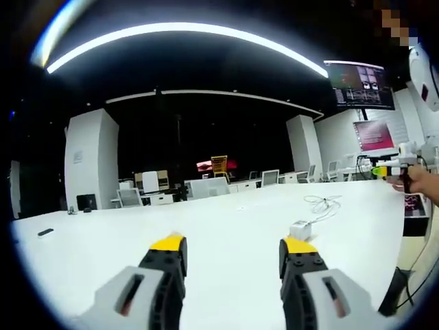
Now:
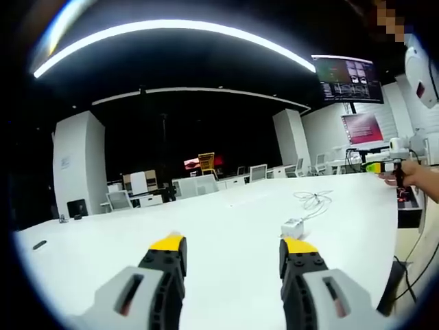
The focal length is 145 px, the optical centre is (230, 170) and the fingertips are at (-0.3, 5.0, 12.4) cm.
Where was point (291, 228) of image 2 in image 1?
[299, 229]
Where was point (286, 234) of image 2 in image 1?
[293, 235]
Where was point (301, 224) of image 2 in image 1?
[309, 226]
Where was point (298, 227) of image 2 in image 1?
[306, 228]
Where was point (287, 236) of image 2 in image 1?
[294, 236]
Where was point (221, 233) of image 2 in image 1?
[228, 232]
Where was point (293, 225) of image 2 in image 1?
[301, 226]
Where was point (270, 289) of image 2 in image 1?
[272, 290]
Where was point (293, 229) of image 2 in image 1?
[301, 231]
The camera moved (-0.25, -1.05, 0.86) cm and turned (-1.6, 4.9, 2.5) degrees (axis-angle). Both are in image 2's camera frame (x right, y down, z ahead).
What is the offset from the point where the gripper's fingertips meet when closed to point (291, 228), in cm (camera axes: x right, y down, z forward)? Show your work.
Same point in image 1: (299, 229)
Lens distortion: too large to triangulate
Estimated depth ≈ 24.1 cm
Right of the camera ≈ 11.6 cm
Down from the camera ≈ 11.1 cm
From the fingertips = (right, down, depth) - fingertips = (11.6, 11.1, 24.1) - (-0.3, 5.0, 12.4) = (11.9, 6.1, 11.7) cm
If I closed now, would that point be between the fingertips? no
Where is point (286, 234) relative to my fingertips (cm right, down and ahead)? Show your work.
Same point in image 1: (293, 235)
Lens distortion: too large to triangulate
Estimated depth ≈ 24.6 cm
Right of the camera ≈ 10.9 cm
Down from the camera ≈ 12.5 cm
From the fingertips = (right, down, depth) - fingertips = (10.9, 12.5, 24.6) - (-0.3, 5.0, 12.4) = (11.2, 7.5, 12.2) cm
If I closed now, would that point be between the fingertips? no
